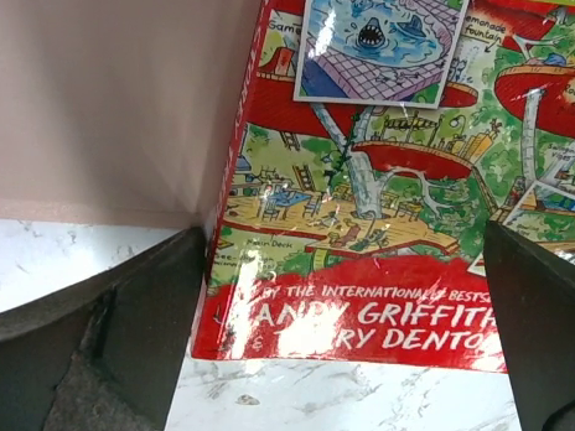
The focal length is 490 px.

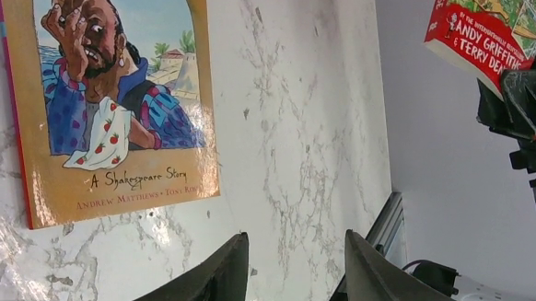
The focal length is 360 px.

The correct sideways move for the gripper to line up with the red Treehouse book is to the right.
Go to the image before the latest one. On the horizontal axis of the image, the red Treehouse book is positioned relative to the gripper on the right.
